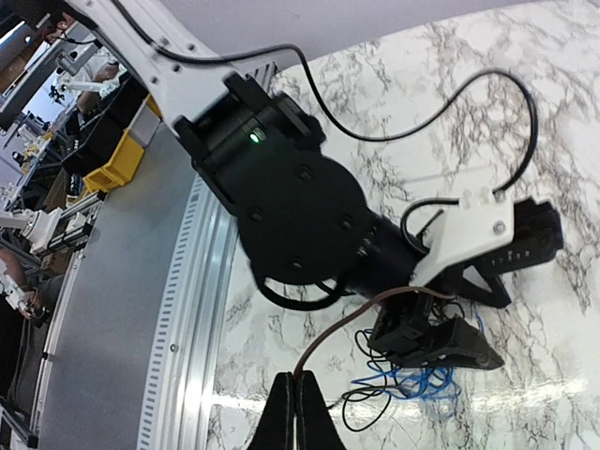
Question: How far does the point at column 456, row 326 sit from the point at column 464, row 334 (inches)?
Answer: 0.4 in

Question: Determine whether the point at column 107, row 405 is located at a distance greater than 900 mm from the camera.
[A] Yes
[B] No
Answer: B

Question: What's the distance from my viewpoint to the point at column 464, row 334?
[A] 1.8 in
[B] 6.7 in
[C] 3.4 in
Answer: B

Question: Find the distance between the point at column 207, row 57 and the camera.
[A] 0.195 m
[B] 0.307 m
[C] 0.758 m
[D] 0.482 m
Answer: A

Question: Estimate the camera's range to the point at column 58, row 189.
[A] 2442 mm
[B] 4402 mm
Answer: A

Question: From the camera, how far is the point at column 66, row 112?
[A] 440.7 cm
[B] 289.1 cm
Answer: B

